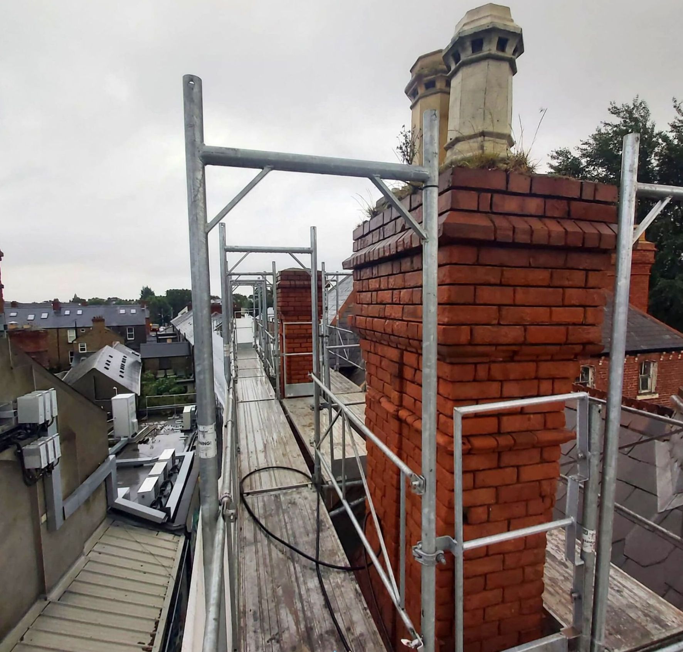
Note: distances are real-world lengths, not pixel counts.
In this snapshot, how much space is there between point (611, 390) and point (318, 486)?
290 centimetres

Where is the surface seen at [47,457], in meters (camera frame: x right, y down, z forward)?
(-4.52, 2.01, 5.80)

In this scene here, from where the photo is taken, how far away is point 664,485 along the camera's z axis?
304cm

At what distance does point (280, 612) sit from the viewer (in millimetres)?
2383

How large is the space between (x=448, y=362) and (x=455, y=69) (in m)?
1.54

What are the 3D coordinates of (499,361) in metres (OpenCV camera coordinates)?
(0.75, 0.17, 1.79)

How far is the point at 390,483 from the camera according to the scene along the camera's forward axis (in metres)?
2.28

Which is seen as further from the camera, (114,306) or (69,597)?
(114,306)

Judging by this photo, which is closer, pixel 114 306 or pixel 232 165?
pixel 232 165

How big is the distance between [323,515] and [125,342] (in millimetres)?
38269

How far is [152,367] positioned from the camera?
1225 inches

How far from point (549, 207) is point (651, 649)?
7.49 ft

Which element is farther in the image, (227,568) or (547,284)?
(227,568)

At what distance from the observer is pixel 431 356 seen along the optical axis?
1420 millimetres

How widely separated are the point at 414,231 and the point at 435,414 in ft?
2.29

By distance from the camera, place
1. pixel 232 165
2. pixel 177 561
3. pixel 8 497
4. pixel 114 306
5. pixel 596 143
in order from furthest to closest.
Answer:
pixel 114 306 → pixel 596 143 → pixel 177 561 → pixel 8 497 → pixel 232 165

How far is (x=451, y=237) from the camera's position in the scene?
5.25ft

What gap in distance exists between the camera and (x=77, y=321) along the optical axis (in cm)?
3391

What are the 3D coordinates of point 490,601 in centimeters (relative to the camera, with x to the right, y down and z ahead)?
(75, 139, 191)

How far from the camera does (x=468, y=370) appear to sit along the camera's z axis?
1.74 meters

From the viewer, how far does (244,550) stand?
2959 millimetres

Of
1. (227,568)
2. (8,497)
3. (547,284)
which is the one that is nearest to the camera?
(547,284)

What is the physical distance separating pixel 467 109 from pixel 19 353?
7.35 meters
